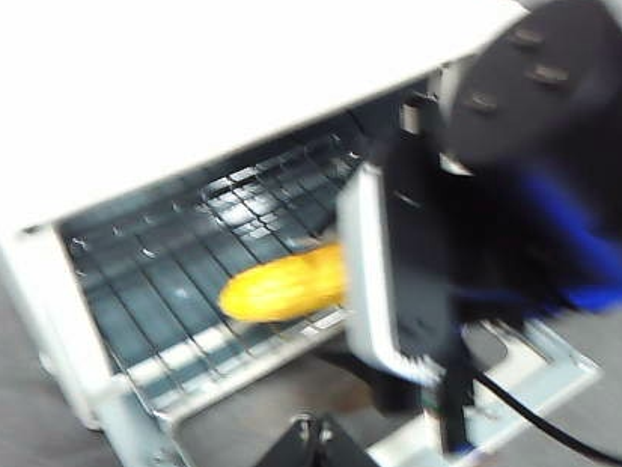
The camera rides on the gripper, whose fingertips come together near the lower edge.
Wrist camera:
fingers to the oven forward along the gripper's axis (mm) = 318
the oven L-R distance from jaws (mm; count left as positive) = 69
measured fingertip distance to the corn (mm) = 302
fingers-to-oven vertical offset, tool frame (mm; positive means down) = -62
